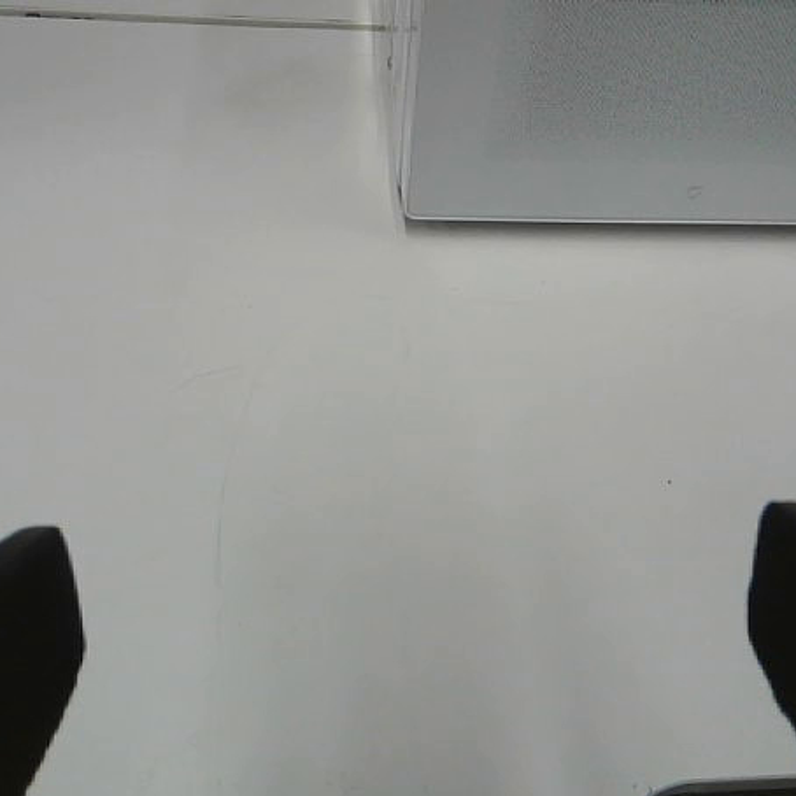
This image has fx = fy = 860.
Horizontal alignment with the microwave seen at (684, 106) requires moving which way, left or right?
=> right
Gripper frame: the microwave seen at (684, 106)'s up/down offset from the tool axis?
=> up: 4.4 cm
